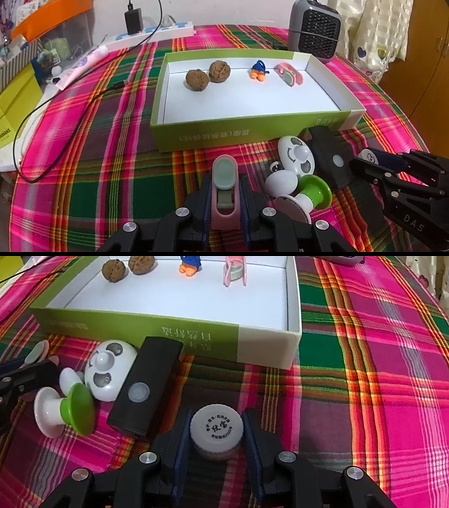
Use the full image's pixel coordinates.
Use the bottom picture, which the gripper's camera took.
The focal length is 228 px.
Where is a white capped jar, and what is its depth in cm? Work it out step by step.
Location: (217, 427)
Endpoints: (217, 403), (217, 459)
Size in the image = 459 - 403 = 56 px
True size: about 2.8 cm
Distance from the camera = focal length * true size / size in the image = 228 * 2.8 / 56 = 11.4 cm
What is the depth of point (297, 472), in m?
0.07
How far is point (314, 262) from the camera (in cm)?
25.0
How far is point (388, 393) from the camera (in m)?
0.13
